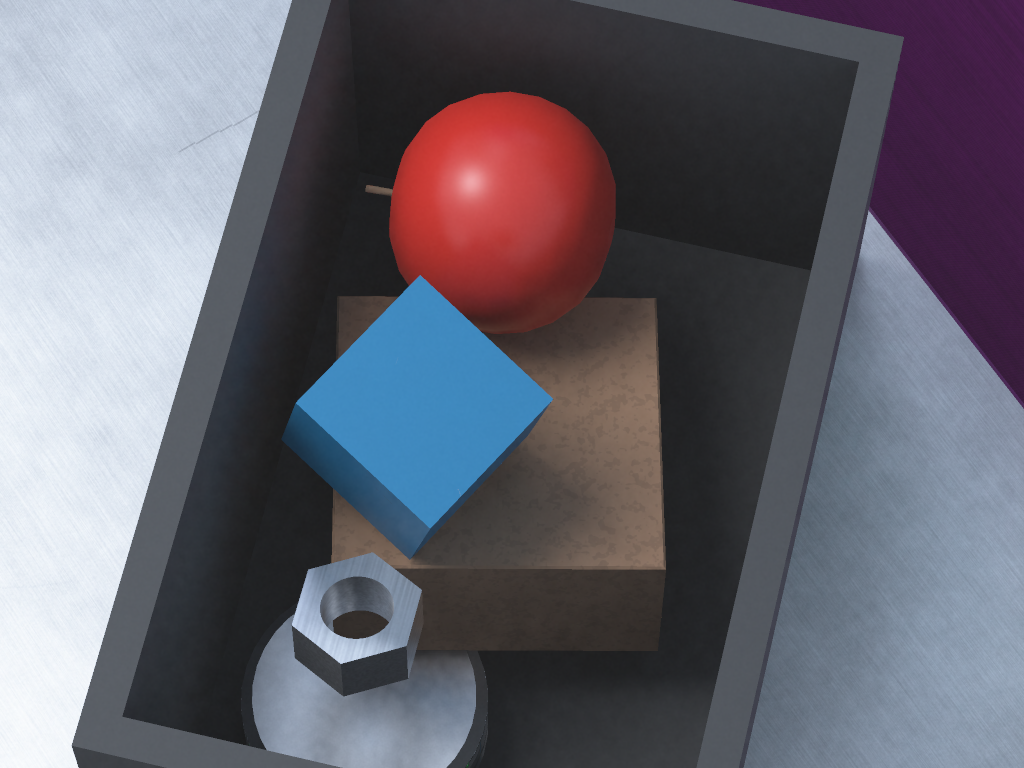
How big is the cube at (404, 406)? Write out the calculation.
Physical span: about 6.0 cm
Edge pixels: (346, 352), (483, 481)
Span in the image = sqrt((483 - 346)^2 + (481 - 352)^2) = 188 px
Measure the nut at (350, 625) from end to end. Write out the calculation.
Physical span: about 4.4 cm
Edge pixels: (293, 641), (422, 607)
Span in the image = sqrt((422 - 293)^2 + (641 - 607)^2) = 133 px
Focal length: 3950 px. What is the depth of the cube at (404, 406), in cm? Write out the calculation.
Distance from the camera = focal length * physical span / span in the image = 3950 * 6.0 / 188 = 126.1 cm
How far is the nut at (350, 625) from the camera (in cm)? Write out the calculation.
Distance from the camera = focal length * physical span / span in the image = 3950 * 4.4 / 133 = 130.7 cm
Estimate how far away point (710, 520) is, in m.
1.417
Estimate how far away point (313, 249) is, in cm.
139.6
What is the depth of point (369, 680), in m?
1.292
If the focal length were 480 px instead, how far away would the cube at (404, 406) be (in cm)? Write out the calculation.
Distance from the camera = focal length * physical span / span in the image = 480 * 6.0 / 188 = 15.3 cm
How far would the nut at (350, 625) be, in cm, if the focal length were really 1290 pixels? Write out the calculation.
Distance from the camera = focal length * physical span / span in the image = 1290 * 4.4 / 133 = 42.7 cm
